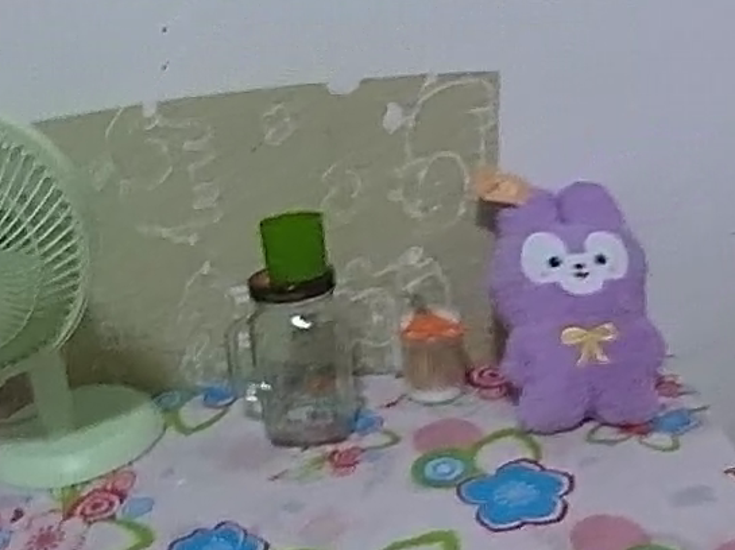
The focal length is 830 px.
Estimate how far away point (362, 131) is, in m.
0.726
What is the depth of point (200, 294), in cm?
77.6
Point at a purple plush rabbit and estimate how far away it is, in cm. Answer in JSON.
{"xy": [585, 312], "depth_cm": 67.5}
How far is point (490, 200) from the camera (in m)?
0.735
